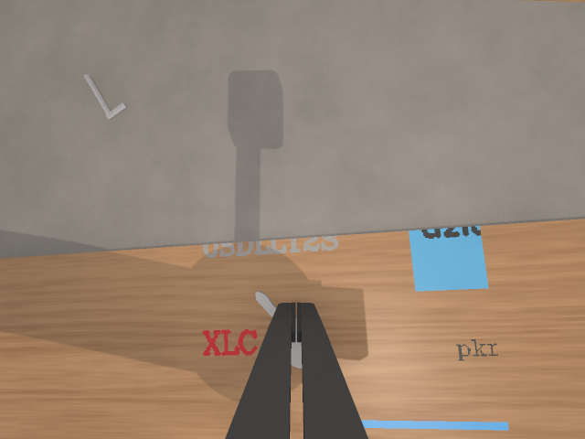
> Please report the distance between the lens and the hex key located at x=102, y=102. In mm, please. Spell it out.
one hundred sixty-eight millimetres
> Going by depth from the camera, is the spot at pixel x=302, y=243 the nearer one relative to the spot at pixel x=31, y=228? Return a boolean.
true
> How far is the hex key located at x=102, y=102 away from the spot at pixel x=302, y=243 (mm)? Spell it out.
one hundred seventy millimetres
> I need the actual distance from the spot at pixel x=54, y=104 to the spot at pixel x=312, y=381, not the on-screen one. In mm, please. Spell it out.
two hundred forty-eight millimetres
> What is the Euclidean distance between the spot at pixel x=173, y=274 and the spot at pixel x=31, y=228 (mm)? Spell it out.
one hundred thirteen millimetres
> How far does the spot at pixel x=261, y=8 lie from the point of view of this shot (mm)? Spell it out.
one hundred sixty-four millimetres
> How far off is the spot at pixel x=550, y=53 from whoever took this picture (mm)? Spell it out.
one hundred forty millimetres
